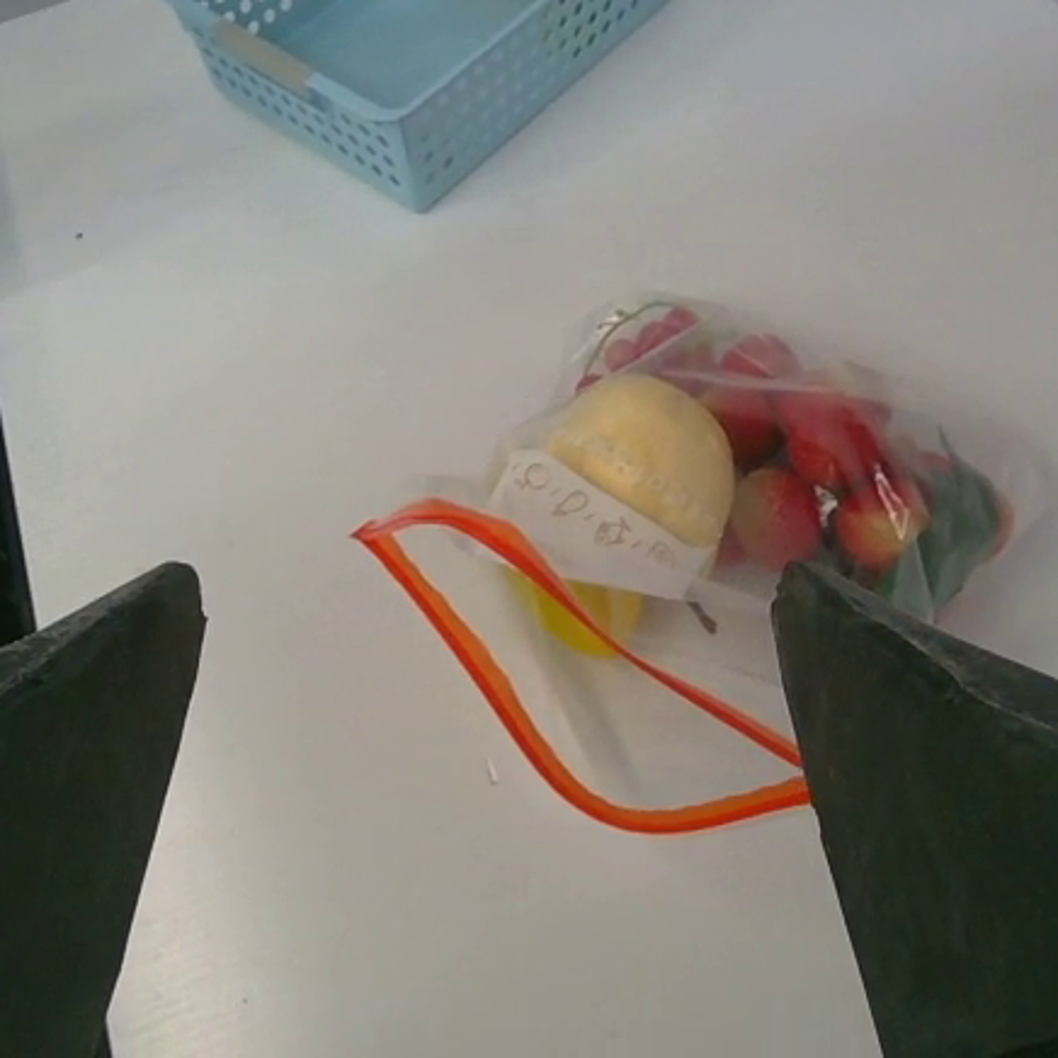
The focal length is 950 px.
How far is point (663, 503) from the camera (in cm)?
34.1
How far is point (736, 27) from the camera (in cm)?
62.4
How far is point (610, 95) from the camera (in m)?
0.601
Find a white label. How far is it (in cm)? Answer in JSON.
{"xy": [600, 542], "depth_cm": 33.5}
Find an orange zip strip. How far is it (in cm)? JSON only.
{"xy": [486, 530], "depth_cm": 29.3}
